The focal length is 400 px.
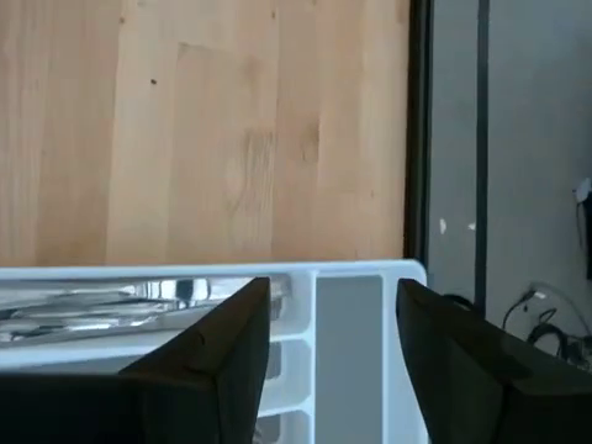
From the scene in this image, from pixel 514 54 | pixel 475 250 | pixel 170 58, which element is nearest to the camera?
pixel 170 58

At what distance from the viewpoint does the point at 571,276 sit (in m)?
2.029

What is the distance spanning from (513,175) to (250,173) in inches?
72.78

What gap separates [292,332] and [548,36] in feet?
7.868

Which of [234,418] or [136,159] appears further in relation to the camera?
[136,159]

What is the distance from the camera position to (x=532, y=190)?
1928 millimetres

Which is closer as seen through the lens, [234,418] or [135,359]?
[234,418]

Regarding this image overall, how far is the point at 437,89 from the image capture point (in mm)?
1679

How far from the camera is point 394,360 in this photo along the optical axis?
41.3cm

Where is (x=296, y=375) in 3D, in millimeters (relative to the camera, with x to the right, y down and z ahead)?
(1, 133, 346)

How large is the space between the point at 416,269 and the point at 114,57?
0.328 metres

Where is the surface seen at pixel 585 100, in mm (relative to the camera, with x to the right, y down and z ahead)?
(1588, -667, 2168)

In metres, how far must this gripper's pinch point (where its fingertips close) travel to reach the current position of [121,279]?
0.241

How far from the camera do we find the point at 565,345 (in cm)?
196.9

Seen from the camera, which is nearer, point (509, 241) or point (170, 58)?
point (170, 58)

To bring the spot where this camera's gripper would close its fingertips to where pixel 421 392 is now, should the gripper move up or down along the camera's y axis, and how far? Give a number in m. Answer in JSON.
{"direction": "down", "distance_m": 0.019}

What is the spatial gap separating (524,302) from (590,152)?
0.977 metres

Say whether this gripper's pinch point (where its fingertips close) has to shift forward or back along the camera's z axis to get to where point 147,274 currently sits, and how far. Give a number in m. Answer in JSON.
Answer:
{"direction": "forward", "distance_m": 0.176}

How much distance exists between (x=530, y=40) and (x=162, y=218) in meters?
2.277

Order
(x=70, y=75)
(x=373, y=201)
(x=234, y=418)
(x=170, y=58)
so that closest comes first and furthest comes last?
(x=234, y=418)
(x=70, y=75)
(x=170, y=58)
(x=373, y=201)

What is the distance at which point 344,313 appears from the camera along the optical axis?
0.405 m

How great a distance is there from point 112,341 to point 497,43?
2.122m

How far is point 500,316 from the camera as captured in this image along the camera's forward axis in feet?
5.852

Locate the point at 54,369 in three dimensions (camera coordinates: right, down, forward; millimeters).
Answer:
(-179, 109, 293)

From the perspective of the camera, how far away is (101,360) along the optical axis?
306 mm

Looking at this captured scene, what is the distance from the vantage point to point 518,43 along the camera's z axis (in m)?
1.933

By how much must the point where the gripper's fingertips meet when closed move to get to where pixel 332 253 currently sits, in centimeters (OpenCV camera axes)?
(2.6, 1.2, 29.5)
